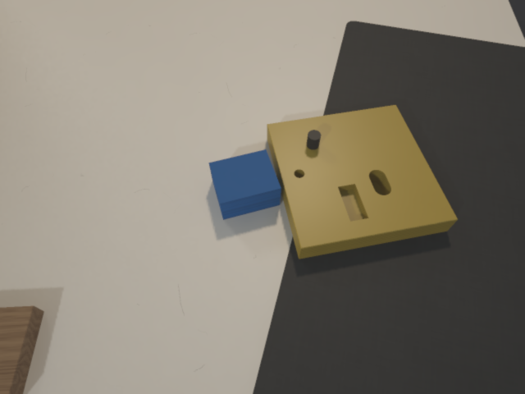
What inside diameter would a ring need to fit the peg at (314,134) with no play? 13 mm
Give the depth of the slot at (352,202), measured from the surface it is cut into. 9 mm
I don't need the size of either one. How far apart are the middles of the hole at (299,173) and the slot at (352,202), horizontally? 56 mm
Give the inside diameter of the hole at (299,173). 10 mm
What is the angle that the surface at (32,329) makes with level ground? 90 deg
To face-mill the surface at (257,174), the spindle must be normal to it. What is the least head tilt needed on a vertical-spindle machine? 0 deg
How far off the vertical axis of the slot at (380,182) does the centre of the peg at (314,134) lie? 75 mm
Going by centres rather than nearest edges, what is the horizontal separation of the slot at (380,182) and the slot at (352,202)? 35 mm
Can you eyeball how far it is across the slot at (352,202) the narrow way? 17 mm
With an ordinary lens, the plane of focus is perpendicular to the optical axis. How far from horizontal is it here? 32 deg
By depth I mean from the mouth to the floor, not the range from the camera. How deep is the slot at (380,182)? 20 mm
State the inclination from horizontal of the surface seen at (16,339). 0 deg
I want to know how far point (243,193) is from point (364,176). 116 mm
